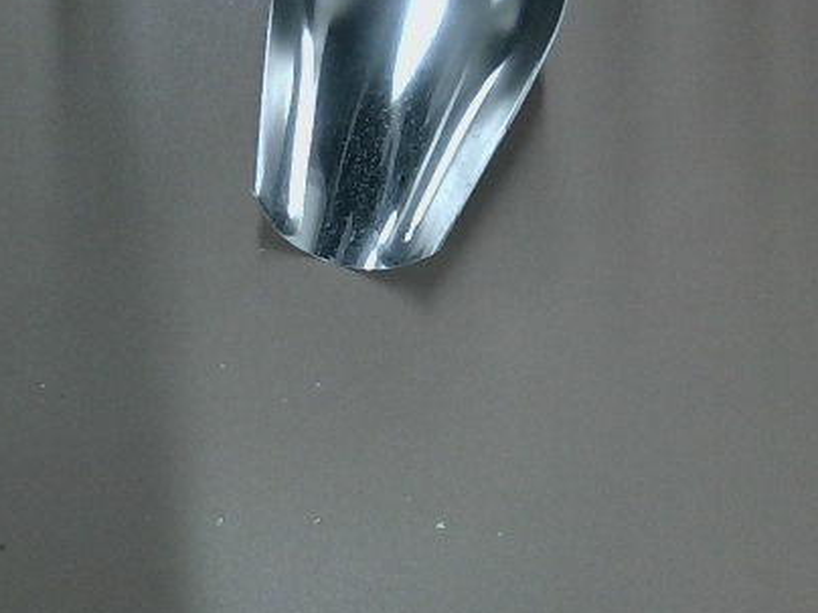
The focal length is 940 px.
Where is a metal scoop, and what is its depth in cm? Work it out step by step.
Location: (412, 71)
Opposite edges: (267, 30), (537, 75)
Apparent size = √((537 − 267)² + (75 − 30)²) = 274 px
Physical size ≈ 9.2 cm
Depth = focal length × physical size ÷ apparent size = 940 × 9.2 ÷ 274 = 31.6 cm
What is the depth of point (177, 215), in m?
0.34
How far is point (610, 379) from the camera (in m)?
0.35
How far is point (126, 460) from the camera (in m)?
0.35
